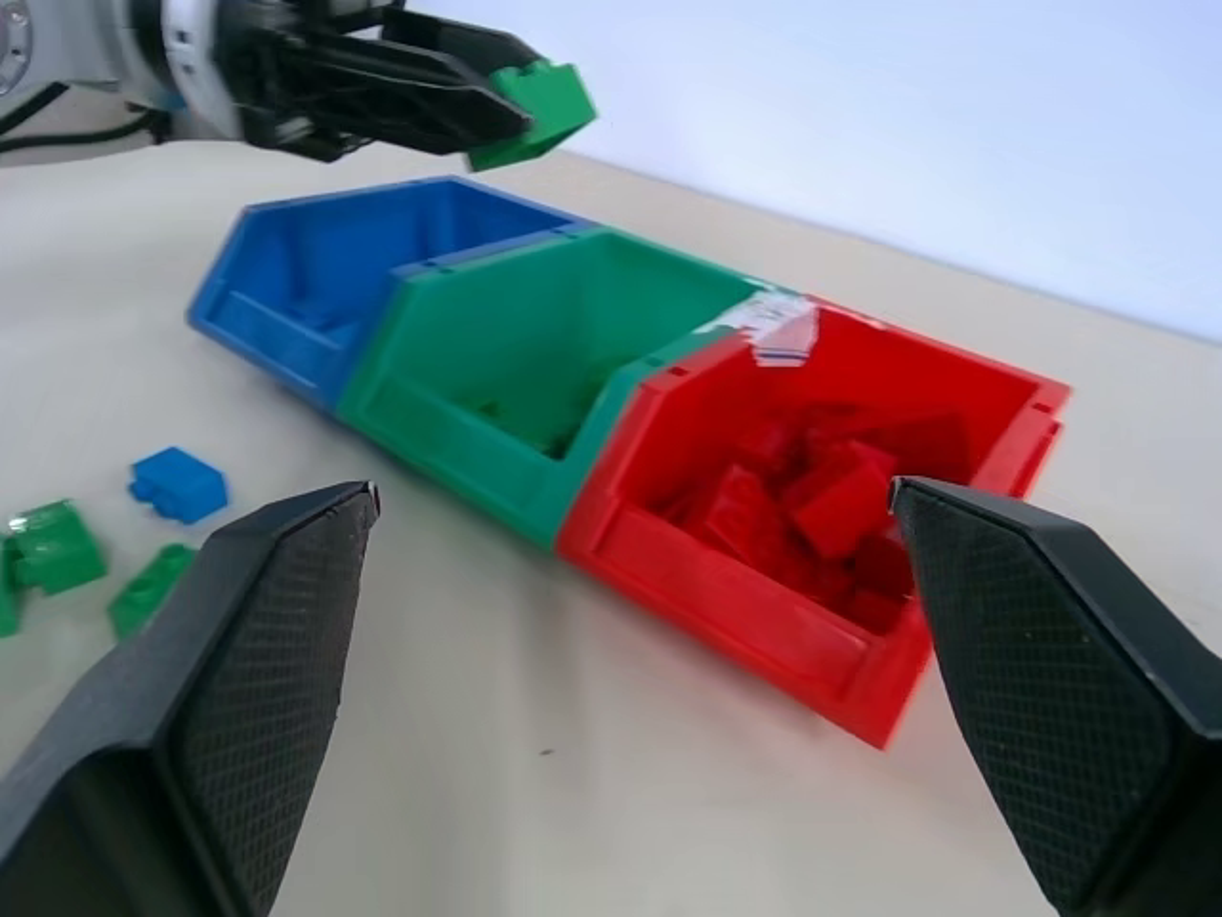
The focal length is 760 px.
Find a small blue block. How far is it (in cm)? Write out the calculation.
Position in the image: (184, 488)
Endpoints: (137, 463), (218, 509)
Apparent span = sqrt((218 - 137)**2 + (509 - 463)**2) = 93 px
Physical span ~ 3.5 cm
Distance = focal length * physical span / apparent span = 760 * 3.5 / 93 = 28.6 cm
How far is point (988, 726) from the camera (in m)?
0.079
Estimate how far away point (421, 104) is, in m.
0.226
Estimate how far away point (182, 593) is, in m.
0.066
